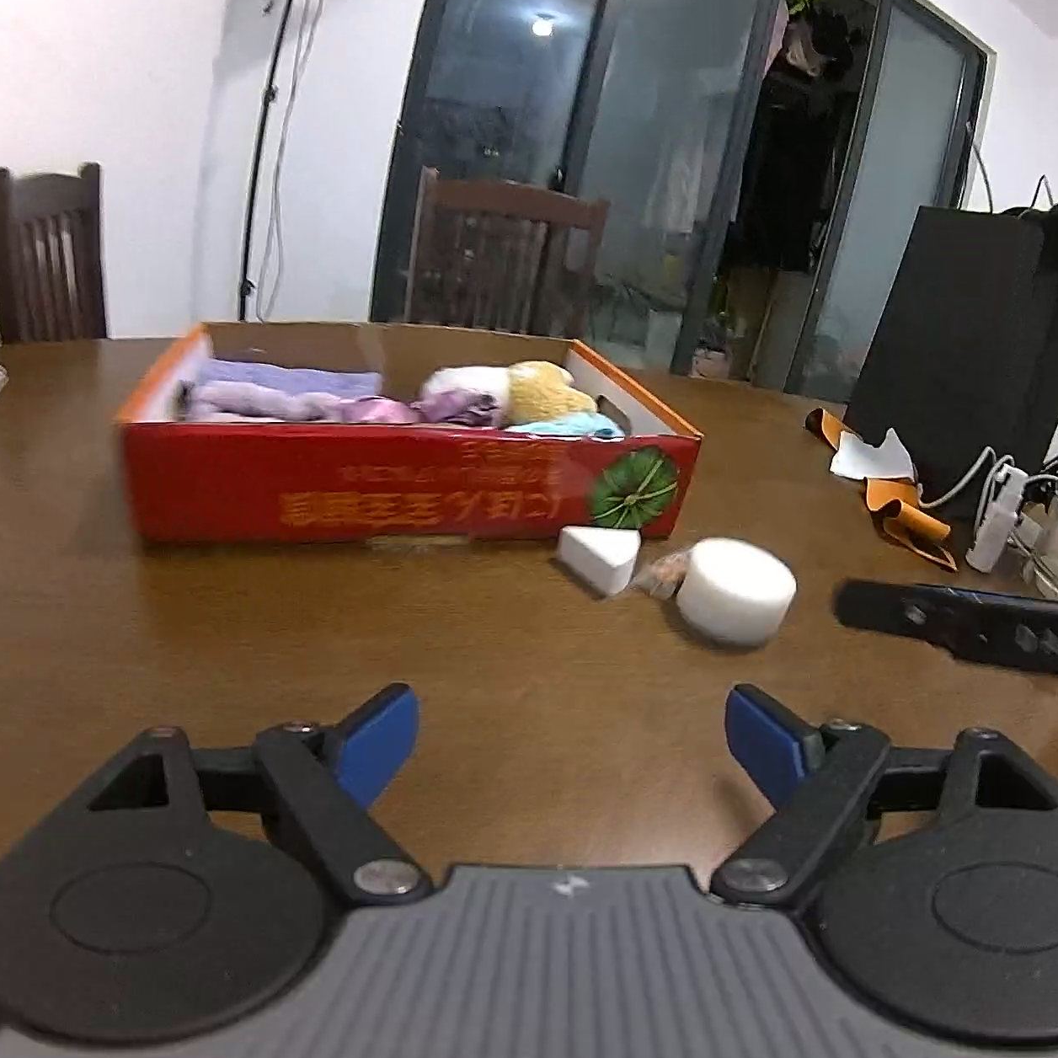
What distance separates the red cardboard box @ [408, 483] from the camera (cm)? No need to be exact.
32 centimeters.
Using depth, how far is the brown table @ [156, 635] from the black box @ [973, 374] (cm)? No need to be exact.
Approximately 70 centimeters.
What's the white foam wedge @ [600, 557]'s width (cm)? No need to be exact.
Approximately 4 centimeters.
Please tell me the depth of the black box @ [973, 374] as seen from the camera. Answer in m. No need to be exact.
The depth is 0.53 meters.
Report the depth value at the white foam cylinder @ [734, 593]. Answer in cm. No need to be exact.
Estimated at 31 centimeters.
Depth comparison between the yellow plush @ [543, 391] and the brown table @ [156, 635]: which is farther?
My answer is the yellow plush.
